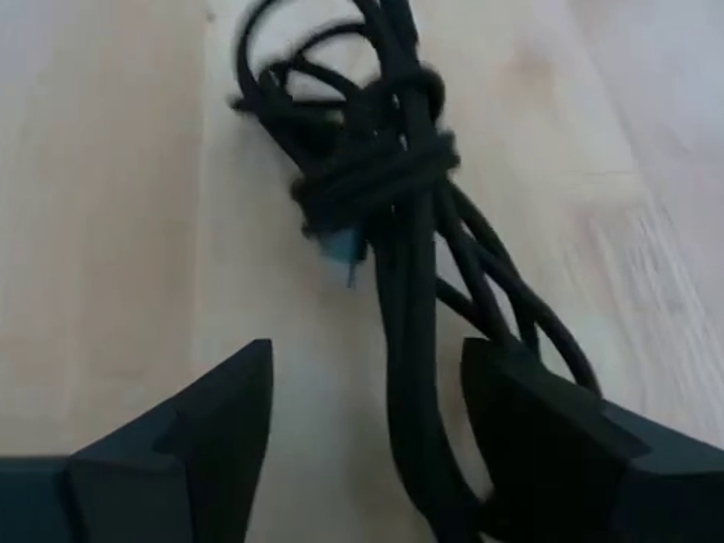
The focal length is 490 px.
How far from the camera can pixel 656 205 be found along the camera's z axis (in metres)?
0.16

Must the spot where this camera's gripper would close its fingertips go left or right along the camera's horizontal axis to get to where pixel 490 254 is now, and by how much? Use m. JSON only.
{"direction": "right", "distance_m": 0.027}

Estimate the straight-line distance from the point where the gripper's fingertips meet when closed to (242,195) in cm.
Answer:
5.4

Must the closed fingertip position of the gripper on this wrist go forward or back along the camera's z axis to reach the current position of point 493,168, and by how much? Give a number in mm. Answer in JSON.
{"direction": "forward", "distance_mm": 40}

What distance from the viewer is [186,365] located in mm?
104

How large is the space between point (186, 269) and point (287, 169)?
1.57 inches

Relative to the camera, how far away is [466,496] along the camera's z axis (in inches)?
3.68

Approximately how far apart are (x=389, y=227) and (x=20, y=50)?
12.3cm

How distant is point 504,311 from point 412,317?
0.134ft

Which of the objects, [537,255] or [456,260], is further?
[537,255]

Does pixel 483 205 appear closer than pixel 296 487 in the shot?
No

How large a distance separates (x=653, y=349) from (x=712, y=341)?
1.9cm

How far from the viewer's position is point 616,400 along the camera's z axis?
0.12 metres

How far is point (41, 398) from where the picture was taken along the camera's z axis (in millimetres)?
94

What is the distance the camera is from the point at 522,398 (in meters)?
0.08

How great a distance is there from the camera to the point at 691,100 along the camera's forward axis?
0.18m

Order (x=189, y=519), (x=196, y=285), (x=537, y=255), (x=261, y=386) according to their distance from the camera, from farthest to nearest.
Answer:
(x=537, y=255) > (x=196, y=285) > (x=261, y=386) > (x=189, y=519)

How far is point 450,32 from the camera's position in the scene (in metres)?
0.17

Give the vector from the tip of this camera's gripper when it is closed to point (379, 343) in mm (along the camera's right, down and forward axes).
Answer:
(3, -2, 6)

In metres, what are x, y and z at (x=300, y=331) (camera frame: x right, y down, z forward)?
(-0.014, 0.014, 0.113)

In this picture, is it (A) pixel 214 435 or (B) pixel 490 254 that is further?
(B) pixel 490 254

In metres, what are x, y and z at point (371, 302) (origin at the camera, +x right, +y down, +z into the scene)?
(0.002, 0.008, 0.120)

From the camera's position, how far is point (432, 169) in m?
0.09

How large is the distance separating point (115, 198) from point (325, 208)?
6.0 centimetres

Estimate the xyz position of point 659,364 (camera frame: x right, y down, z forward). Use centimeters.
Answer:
(7.5, 2.4, 13.0)

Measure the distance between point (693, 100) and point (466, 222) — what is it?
0.431 feet

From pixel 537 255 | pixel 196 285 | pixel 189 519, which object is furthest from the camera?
pixel 537 255
